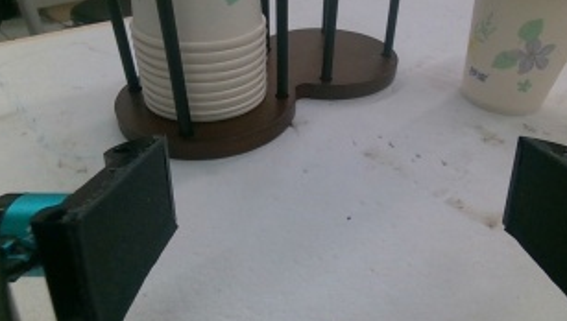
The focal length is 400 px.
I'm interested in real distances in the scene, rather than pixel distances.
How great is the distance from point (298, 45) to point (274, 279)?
209 mm

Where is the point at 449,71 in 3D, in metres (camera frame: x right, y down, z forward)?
(0.129, -0.070, 0.304)

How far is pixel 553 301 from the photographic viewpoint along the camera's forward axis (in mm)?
143

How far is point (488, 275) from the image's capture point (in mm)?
152

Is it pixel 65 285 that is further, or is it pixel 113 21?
pixel 113 21

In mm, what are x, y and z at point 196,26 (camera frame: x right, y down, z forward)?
(-41, -63, 188)

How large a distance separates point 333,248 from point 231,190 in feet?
0.186

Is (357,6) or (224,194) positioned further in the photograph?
(357,6)

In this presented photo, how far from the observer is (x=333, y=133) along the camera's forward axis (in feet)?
0.760

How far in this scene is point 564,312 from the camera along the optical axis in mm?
139

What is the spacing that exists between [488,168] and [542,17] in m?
0.090

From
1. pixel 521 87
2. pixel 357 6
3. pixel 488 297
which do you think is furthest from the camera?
pixel 357 6

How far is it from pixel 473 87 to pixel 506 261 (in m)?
0.138

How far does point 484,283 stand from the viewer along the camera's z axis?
0.491 ft

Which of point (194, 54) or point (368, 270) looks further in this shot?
point (194, 54)

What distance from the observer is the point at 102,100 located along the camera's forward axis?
0.262 meters

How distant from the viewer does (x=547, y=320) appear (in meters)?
0.137

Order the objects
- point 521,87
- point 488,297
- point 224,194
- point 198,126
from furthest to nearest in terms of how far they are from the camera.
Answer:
1. point 521,87
2. point 198,126
3. point 224,194
4. point 488,297

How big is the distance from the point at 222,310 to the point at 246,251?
0.088 ft

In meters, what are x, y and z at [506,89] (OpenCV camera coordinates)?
(0.140, -0.044, 0.242)

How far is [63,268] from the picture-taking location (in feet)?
0.218

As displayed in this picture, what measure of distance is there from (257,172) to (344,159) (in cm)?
4.7

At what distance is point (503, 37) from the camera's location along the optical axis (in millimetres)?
227
